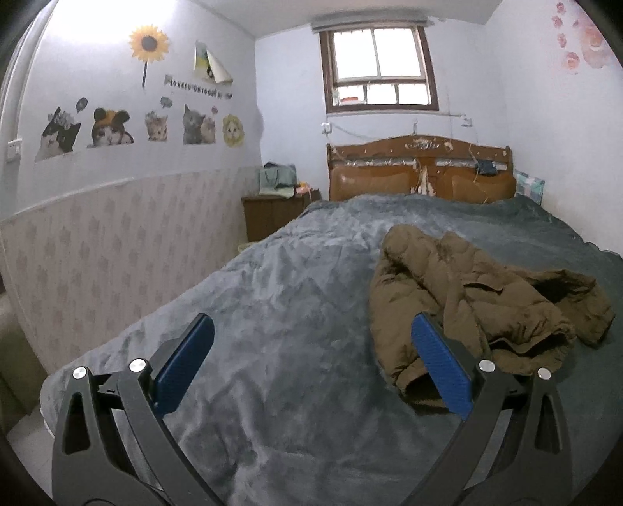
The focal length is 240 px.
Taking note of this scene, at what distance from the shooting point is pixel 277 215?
6.951 ft

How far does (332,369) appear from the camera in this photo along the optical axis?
0.338 meters

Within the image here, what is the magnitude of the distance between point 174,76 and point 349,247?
5.593 ft

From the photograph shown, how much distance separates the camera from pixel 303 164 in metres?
2.295

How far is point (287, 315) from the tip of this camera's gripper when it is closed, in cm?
36.8

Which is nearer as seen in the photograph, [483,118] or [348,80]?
[483,118]

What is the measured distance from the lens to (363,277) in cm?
63.5

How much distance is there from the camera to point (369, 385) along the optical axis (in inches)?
11.82

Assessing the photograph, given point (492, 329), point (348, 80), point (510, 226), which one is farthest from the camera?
point (348, 80)

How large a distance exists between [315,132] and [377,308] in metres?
2.159

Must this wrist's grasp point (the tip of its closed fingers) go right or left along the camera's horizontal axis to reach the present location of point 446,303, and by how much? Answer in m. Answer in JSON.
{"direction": "right", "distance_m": 0.189}

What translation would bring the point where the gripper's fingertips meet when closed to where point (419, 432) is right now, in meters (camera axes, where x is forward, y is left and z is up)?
(0.083, -0.136, -0.189)

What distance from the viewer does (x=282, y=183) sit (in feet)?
7.343

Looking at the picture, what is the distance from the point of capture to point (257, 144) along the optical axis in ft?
7.606

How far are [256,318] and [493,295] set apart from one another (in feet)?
1.767

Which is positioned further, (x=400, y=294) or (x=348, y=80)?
(x=348, y=80)

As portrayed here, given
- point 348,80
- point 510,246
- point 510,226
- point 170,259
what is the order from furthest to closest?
1. point 348,80
2. point 170,259
3. point 510,226
4. point 510,246

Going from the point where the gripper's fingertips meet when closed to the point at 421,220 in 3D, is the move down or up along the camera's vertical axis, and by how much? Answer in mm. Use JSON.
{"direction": "up", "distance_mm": 219}

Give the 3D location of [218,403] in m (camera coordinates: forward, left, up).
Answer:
(0.275, 0.131, -0.213)

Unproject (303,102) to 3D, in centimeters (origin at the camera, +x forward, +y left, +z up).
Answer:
(208.6, 7.5, 151.4)

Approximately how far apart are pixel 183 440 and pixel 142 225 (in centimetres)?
138.8

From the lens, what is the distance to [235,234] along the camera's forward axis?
7.051 feet

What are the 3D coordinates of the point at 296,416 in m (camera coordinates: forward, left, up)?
(0.253, 0.017, -0.207)

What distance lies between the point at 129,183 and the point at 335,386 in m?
1.478

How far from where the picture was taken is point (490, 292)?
45.1 cm

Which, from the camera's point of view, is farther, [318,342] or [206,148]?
[206,148]

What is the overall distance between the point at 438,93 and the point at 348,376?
238.1 cm
